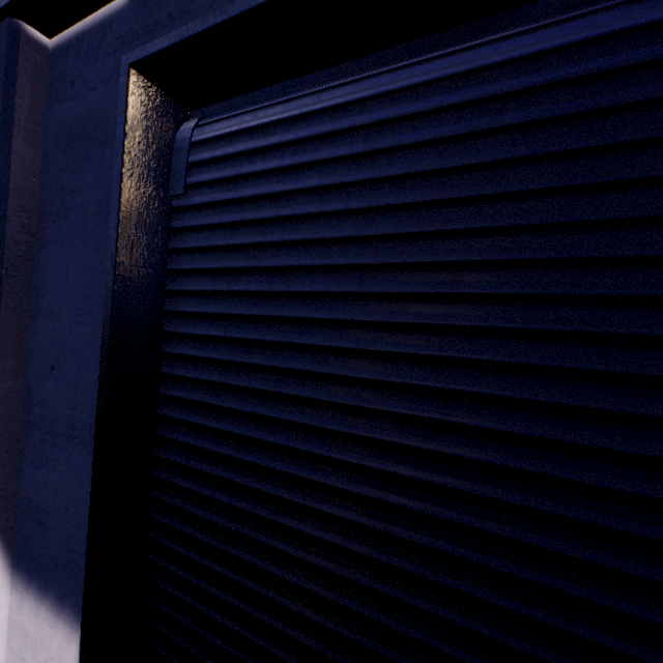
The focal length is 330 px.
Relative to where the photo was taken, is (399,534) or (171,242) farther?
(171,242)

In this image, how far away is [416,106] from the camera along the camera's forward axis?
1505mm

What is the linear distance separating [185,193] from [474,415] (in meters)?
2.10

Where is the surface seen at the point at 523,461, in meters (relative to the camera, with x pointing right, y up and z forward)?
(0.74, -0.50, 1.28)

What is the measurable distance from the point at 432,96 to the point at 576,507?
1.76m

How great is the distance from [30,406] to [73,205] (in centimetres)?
143

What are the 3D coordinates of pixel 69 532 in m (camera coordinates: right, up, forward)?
(-1.64, -1.27, 2.08)

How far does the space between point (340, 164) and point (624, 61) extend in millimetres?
1117

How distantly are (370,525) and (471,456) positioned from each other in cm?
58

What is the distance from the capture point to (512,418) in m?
1.30

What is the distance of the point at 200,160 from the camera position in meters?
2.09

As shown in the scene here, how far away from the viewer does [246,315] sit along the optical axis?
1.89 metres

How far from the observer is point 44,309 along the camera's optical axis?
7.56 feet

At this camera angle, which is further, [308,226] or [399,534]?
[308,226]

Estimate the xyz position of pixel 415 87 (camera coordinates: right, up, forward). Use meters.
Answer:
(0.38, 1.11, 1.51)

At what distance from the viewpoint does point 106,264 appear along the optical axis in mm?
2008

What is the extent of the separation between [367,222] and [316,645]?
209 cm

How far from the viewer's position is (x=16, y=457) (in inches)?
92.9

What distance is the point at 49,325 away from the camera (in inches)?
89.3

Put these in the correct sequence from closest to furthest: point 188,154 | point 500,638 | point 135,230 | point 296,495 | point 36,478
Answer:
point 500,638 → point 296,495 → point 135,230 → point 188,154 → point 36,478

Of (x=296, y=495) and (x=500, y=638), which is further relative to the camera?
(x=296, y=495)

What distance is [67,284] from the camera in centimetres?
218

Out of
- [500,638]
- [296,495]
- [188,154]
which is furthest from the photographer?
[188,154]
